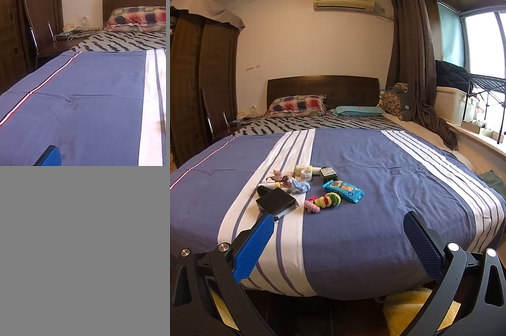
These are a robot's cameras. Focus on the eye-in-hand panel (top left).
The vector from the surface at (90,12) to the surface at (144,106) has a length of 1944mm.
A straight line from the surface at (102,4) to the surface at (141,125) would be 1912mm long.
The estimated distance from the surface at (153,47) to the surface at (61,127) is 855mm.
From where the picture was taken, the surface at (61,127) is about 464mm away.
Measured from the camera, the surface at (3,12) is 1476mm away.
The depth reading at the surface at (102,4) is 2043mm.
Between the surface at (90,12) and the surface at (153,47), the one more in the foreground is the surface at (153,47).
